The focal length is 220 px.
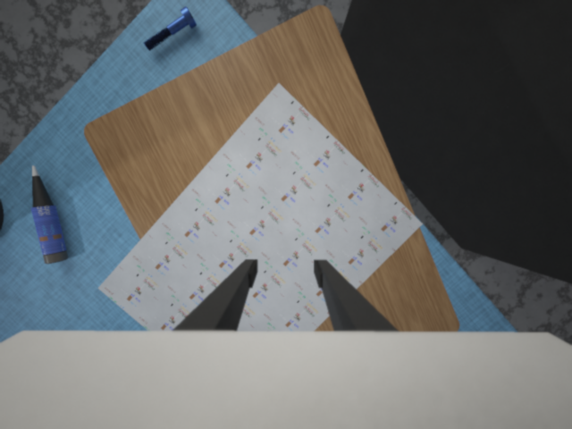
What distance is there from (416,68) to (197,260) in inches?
25.92

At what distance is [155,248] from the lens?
0.792ft

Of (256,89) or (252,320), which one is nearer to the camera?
(256,89)

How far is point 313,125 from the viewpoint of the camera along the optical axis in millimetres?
227

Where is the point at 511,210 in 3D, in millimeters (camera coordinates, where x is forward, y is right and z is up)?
(636, 650, 12)

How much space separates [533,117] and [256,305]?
0.60 meters

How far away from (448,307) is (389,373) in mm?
278

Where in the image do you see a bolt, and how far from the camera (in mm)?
[172, 29], 210 mm

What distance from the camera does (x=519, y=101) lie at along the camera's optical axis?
16.41 inches

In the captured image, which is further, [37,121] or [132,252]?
[37,121]

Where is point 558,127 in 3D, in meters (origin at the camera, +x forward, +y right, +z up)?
(0.398, 0.492, 0.157)

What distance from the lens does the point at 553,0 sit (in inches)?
11.70

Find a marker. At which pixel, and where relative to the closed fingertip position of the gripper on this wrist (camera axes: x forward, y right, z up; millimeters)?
[46,222], offset (89, -244, 23)

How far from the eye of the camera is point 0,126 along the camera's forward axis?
105.2 cm

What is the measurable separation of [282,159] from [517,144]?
0.57 m

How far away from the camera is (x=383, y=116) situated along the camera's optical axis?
2.606ft

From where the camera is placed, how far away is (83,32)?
1.01 metres

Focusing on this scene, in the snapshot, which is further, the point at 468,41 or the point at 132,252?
the point at 468,41

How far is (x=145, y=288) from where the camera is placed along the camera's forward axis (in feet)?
0.81
